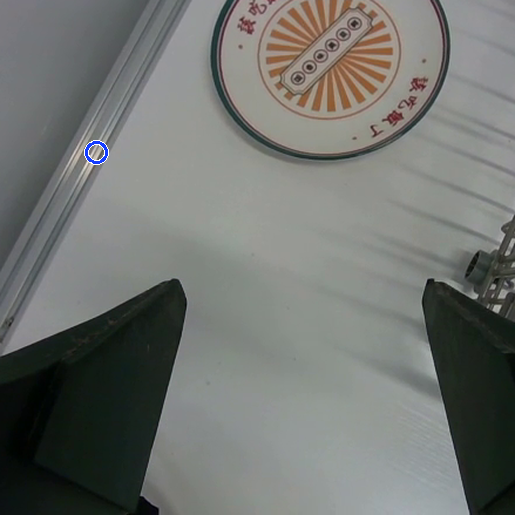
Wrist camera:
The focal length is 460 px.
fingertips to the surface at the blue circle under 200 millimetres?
no

